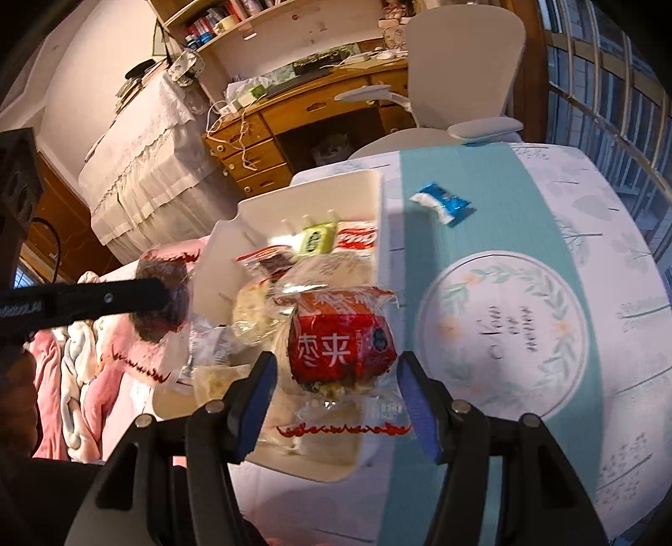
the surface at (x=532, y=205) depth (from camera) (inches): 11.0
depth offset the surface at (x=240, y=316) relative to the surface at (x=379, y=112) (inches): -23.1
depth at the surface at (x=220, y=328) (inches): 11.4
